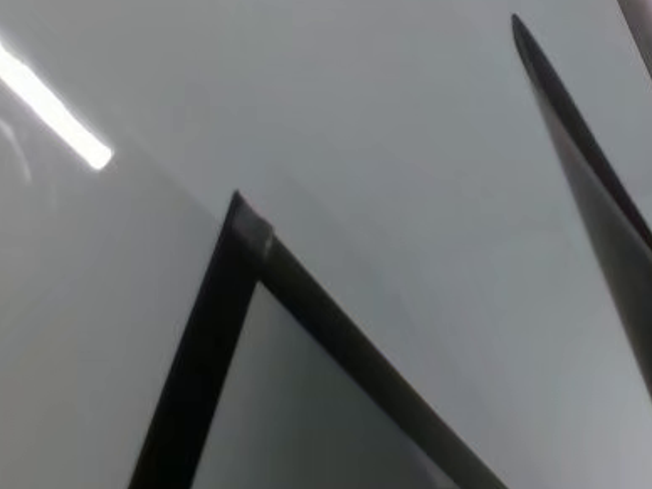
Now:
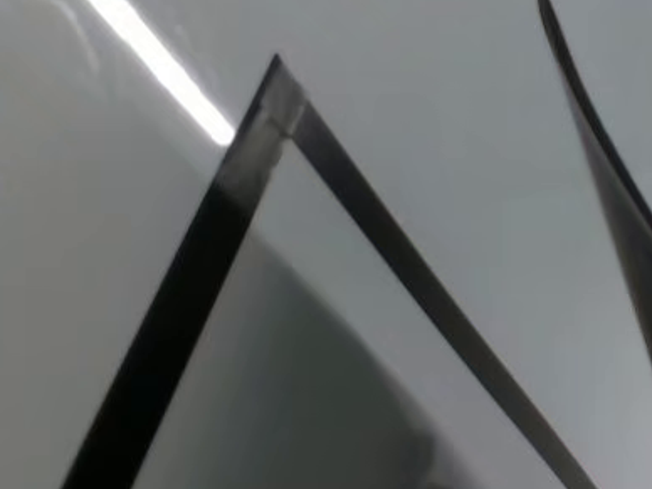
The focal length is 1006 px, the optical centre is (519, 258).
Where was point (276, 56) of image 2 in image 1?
[236, 193]
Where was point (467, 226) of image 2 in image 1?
[449, 334]
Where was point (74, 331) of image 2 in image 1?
out of view
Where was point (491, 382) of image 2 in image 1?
out of view
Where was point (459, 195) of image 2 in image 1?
[438, 304]
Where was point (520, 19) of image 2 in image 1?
[479, 106]
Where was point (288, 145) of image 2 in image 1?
[255, 286]
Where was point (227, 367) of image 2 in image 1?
out of view
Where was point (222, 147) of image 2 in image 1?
[185, 303]
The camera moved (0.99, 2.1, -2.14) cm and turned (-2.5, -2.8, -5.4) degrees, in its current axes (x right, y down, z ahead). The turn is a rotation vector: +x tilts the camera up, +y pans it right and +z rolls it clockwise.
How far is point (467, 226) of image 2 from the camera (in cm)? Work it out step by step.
In image 1: (449, 334)
Lens distortion: small
With the camera's turn undone = (449, 334) rotated by (2.5, 2.8, 5.4) degrees = (494, 285)
Parallax in y = 285 - 226 = 59 px
Pixels from centre = 285 - 258 = 27 px
Depth = (focal length · move down - pixels from centre · move ahead) / parallax = (1006 · 2.1 - 27 · (-2.14)) / 59 = (2112.6 - (-57.78)) / 59 = 2170.38 / 59 = 36.8 cm
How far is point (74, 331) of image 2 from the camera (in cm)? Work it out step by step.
In image 1: out of view, so can't triangulate
Depth ≈ 20.4 cm
